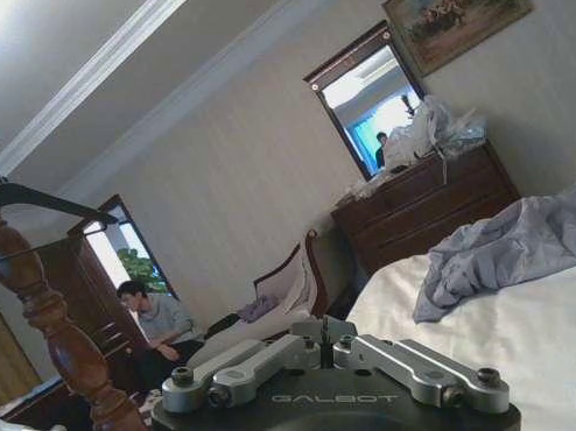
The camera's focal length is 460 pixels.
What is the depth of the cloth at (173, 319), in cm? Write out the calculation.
True size ≈ 45.9 cm
Opposite edges: (139, 314), (193, 322)
Size in the image = √((193 − 139)² + (322 − 314)²) = 55 px
Depth = focal length × true size ÷ size in the image = 460 × 45.9 ÷ 55 = 383.9 cm
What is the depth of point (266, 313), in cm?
382.7
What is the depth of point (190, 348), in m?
3.928
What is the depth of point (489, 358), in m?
0.756
